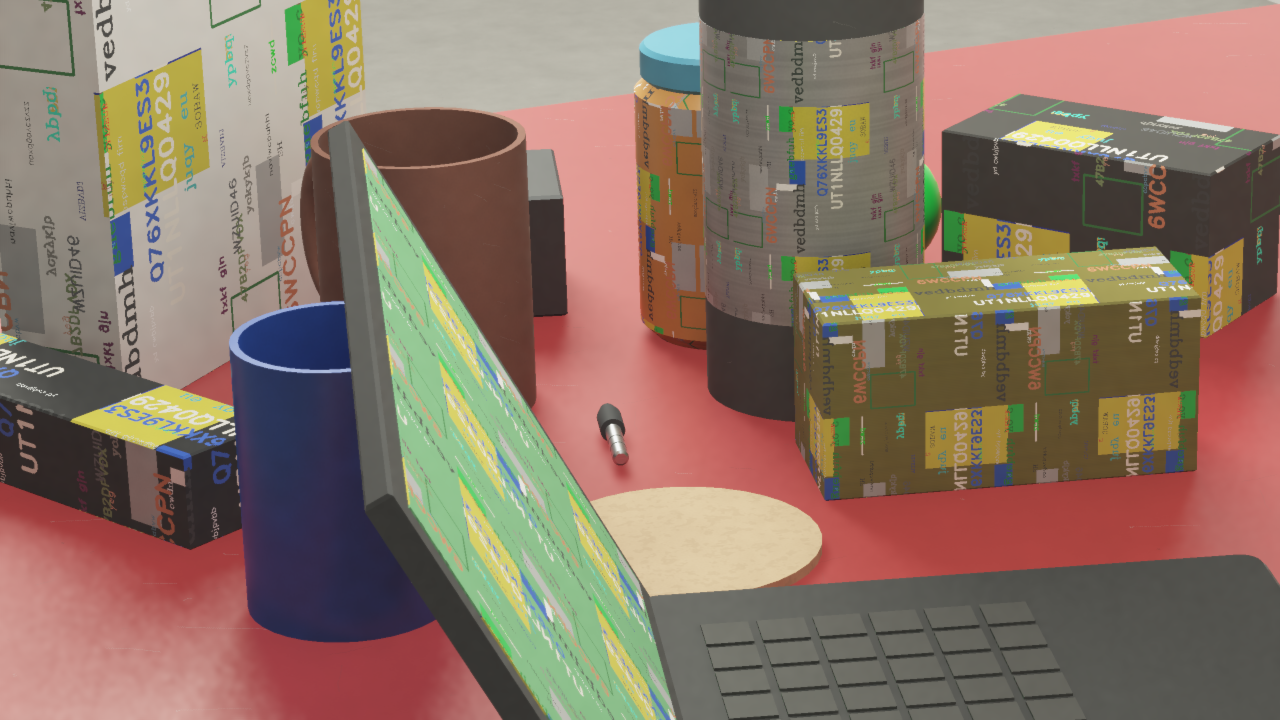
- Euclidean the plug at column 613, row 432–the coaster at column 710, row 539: 0.1 m
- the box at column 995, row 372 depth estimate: 1.3 m
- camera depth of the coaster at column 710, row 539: 1.3 m
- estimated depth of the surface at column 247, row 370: 1.2 m
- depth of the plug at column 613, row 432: 1.4 m
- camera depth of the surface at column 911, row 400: 1.3 m
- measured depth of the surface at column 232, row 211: 1.5 m
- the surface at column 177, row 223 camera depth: 1.5 m
